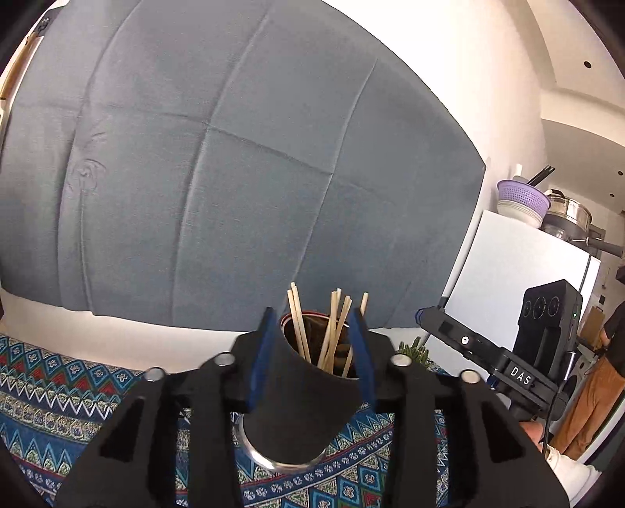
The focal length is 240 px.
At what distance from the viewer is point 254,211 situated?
13.25 inches

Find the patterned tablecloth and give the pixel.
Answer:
(58, 395)

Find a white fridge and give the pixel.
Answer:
(519,273)

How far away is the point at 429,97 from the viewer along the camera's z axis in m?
0.415

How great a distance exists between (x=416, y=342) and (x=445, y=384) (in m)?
0.361

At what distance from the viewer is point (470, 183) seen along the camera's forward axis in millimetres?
617

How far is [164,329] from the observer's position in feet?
1.084

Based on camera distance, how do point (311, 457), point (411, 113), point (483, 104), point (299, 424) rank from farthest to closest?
1. point (483, 104)
2. point (411, 113)
3. point (311, 457)
4. point (299, 424)

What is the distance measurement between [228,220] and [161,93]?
207mm

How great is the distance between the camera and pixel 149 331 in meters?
0.314

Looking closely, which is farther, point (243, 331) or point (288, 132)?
point (243, 331)

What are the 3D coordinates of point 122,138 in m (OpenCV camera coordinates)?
(-0.240, -0.148, 0.207)

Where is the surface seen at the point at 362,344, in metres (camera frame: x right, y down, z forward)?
(0.022, 0.038, 0.097)

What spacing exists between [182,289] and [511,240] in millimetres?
929

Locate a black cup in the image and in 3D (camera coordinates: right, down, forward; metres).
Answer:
[296,406], at (-0.012, 0.123, 0.168)

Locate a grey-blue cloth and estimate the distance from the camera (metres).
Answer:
[234,156], 0.293 metres

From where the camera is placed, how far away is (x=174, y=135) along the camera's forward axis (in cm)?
24.3

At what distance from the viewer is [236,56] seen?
23.4cm

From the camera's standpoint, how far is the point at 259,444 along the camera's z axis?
0.192m

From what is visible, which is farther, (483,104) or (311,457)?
(483,104)

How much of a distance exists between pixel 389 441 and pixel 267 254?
0.350 metres
